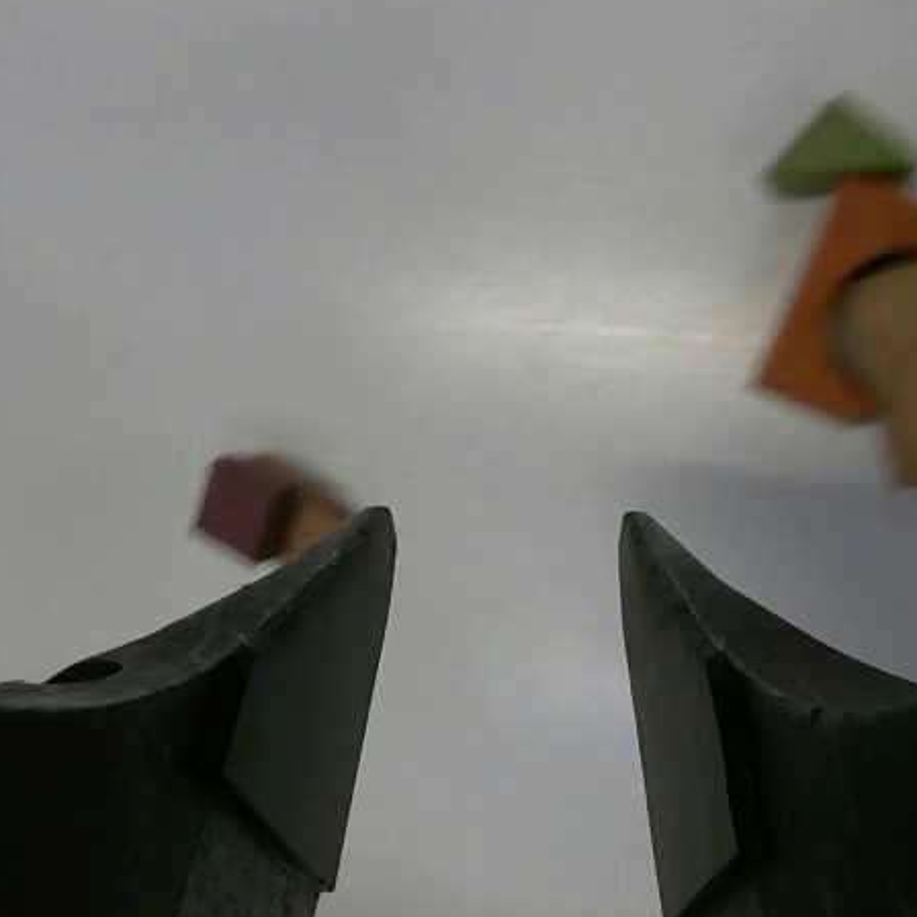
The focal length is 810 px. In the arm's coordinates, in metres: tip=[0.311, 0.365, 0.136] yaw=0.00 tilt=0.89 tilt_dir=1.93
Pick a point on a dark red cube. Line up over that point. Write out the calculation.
Dark red cube: pixel (254, 494)
Spot straight below the gripper: (666, 468)
Offset right in the picture: about -0.135 m
Offset up in the picture: about -0.011 m
Picture right, in the arm's axes = (cos(yaw), sin(yaw)) = (cos(0.00), sin(0.00)) = (1.000, 0.000)
Picture up, in the arm's axes = (-sin(yaw), cos(yaw)) = (0.000, 1.000)
Move = offset right * picture right + offset up * picture up = -0.135 * (1.000, 0.000) + (-0.011) * (0.000, 1.000) = (-0.135, -0.011) m
Goal = tip + move = (0.311, 0.365) + (-0.135, -0.011) = (0.176, 0.354) m
Length of the move = sqrt((-0.135)^2 + (-0.011)^2) = 0.135 m
Lined up before moving (within 0.02 m)? 0.135 >= 0.02, so no
